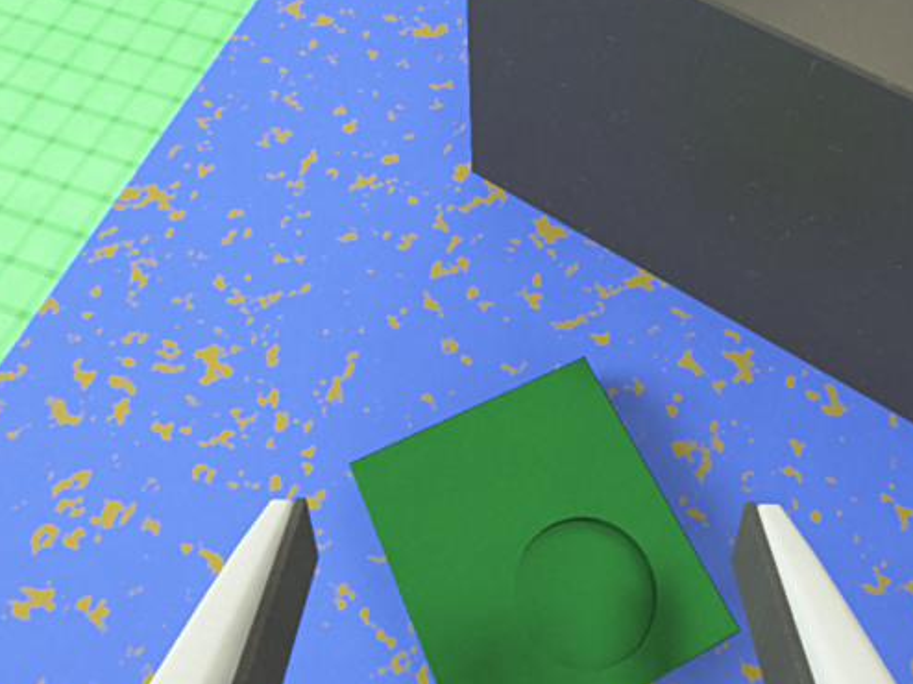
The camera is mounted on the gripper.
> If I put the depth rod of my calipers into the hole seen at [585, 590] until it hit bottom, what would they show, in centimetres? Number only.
0.5
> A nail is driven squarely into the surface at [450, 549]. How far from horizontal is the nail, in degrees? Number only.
90
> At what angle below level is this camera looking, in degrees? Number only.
66
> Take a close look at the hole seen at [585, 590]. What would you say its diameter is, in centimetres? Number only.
3.2
